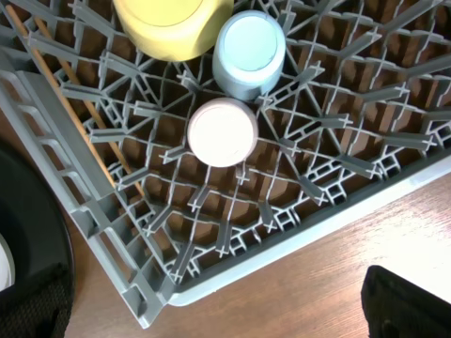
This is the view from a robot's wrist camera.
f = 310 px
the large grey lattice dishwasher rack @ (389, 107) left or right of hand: right
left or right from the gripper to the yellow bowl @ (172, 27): left
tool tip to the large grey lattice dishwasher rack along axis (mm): 275
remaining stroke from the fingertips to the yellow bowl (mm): 224
